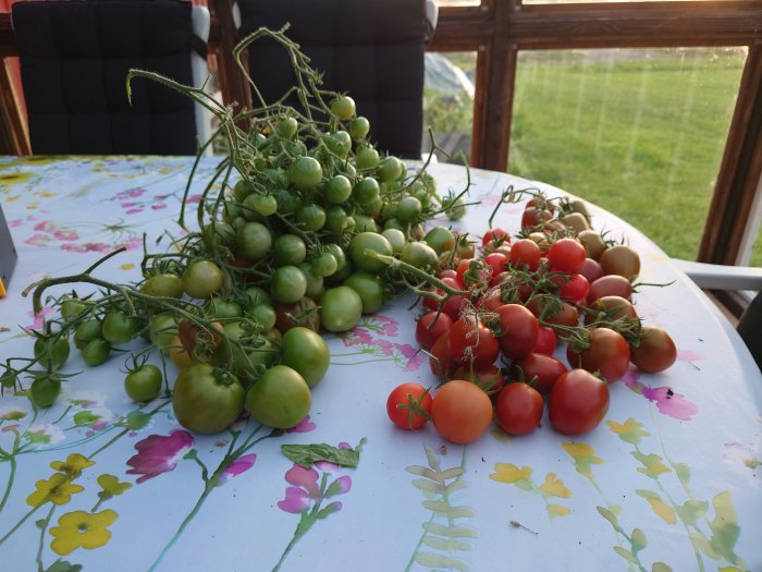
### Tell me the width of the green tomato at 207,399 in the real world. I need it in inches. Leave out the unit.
1.9

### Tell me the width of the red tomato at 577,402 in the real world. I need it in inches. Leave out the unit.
1.5

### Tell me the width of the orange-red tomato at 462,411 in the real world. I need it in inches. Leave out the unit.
1.6

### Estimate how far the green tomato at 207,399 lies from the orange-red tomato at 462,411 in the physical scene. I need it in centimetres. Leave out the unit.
17.1

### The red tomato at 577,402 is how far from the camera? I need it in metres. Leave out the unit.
0.513

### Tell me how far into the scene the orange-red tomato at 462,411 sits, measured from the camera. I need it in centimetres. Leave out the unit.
50.3

